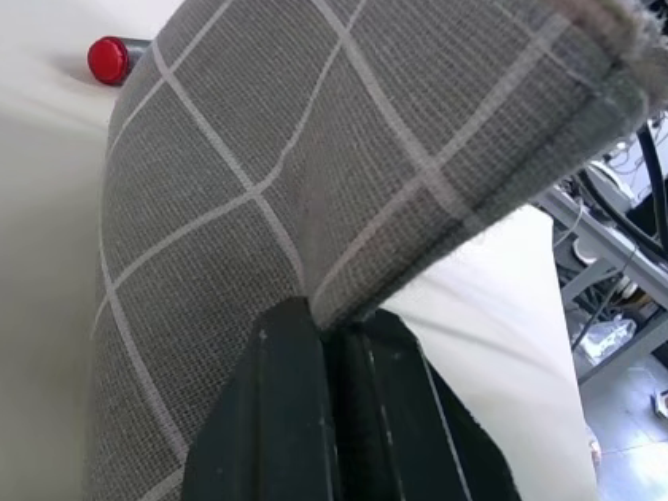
How far apart, point to point, are the spot at pixel [498, 205] and the pouch at [306, 166]? -> 40 mm
What's the straight distance from the spot at pixel [350, 352] over to the spot at pixel [293, 161]? -> 46 mm
Kindly provide the distance between the spot at pixel [50, 469] and the spot at pixel [450, 16]. -> 93 mm
Is the camera more than 60 mm away from the spot at pixel [50, 469]? -> yes
Give an estimate of the distance between the spot at pixel [256, 245] and the spot at pixel [312, 59]. -> 34 mm
